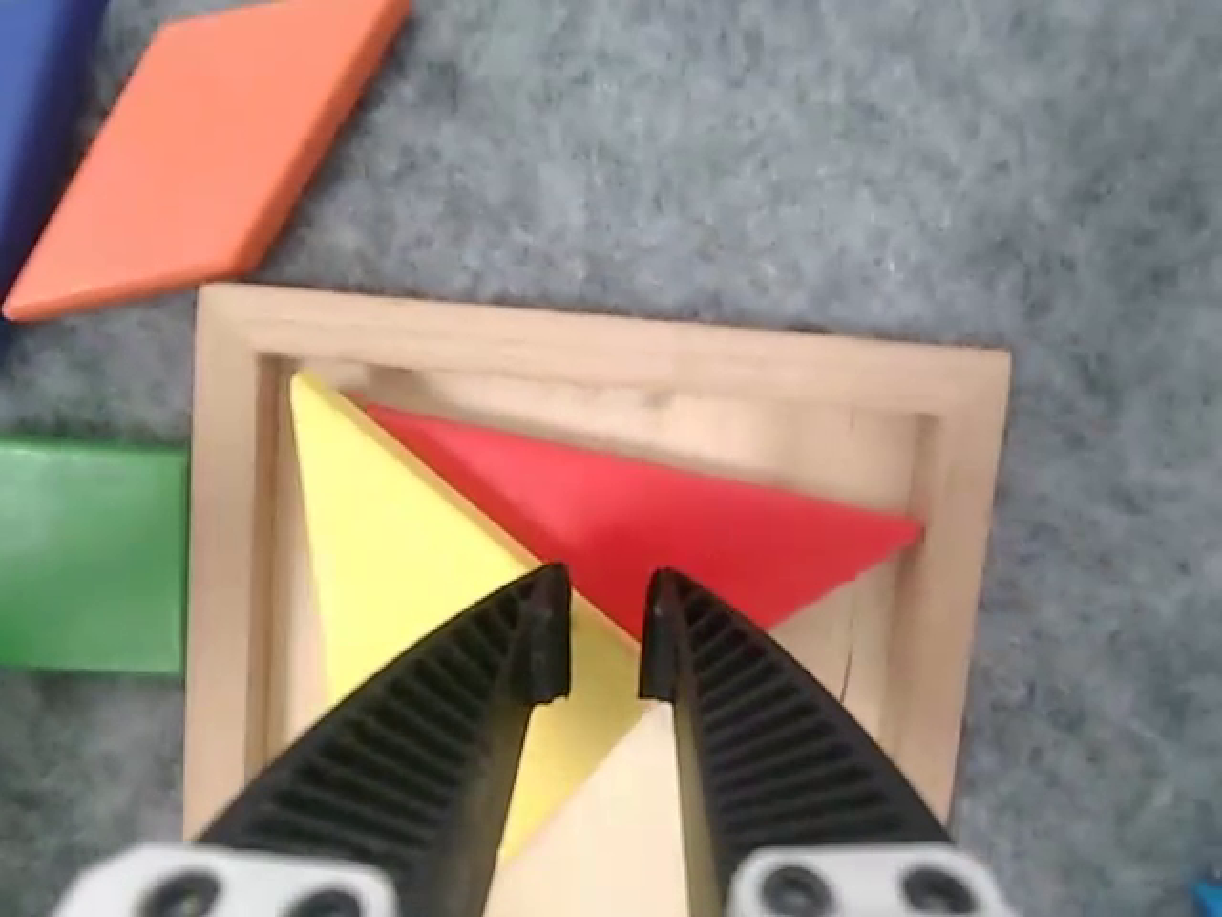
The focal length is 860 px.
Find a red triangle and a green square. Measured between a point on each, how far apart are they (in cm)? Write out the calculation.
Red triangle: at (617, 516), depth ≈ 13.0 cm
Green square: at (90, 511), depth ≈ 13.0 cm
Offset in the image plane ≈ 7.9 cm
Depth offset = 13.0 - 13.0 = 0.0 cm
Straight-line distance = sqrt(offset in the image plane^2 + depth offset^2) = sqrt(7.9^2 + 0.0^2) = 7.9 cm
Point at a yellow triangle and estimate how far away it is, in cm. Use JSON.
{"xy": [405, 553], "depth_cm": 12.6}
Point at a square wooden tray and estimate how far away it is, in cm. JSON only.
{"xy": [884, 425], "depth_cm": 13.5}
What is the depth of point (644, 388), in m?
0.128
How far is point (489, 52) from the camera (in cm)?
13.0
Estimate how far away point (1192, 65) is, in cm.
13.0
